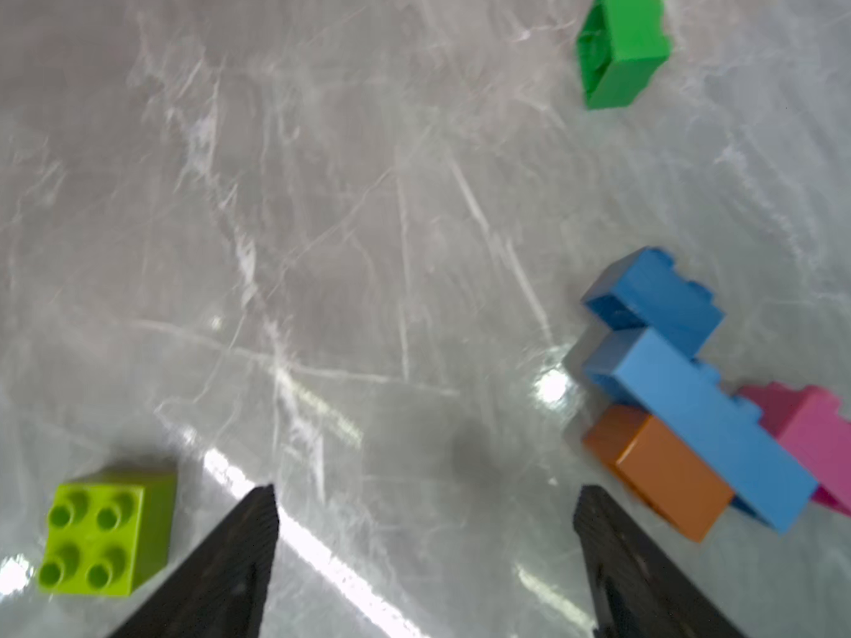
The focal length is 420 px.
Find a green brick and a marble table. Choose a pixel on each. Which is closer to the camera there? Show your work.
Green brick: at (621, 43), depth ≈ 15.4 cm
Marble table: at (297, 197), depth ≈ 18.0 cm
Comparison: 15.4 < 18.0
Closer: green brick
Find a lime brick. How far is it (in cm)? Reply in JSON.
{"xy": [108, 534], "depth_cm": 14.1}
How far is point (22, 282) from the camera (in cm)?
17.8
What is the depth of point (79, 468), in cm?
16.4
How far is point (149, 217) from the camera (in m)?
0.181
